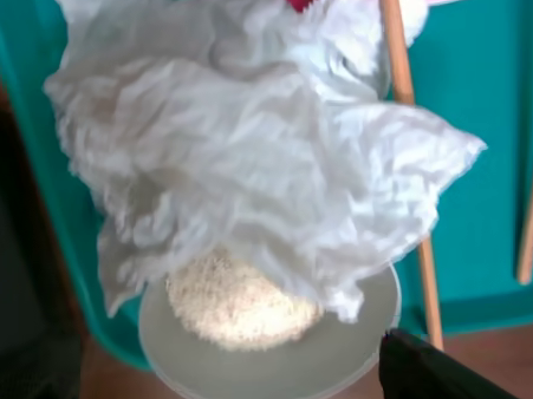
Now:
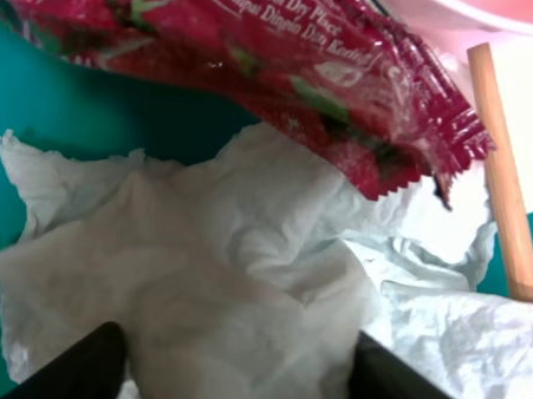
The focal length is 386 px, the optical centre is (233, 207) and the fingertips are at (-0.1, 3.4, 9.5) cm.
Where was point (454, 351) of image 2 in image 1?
[367, 144]
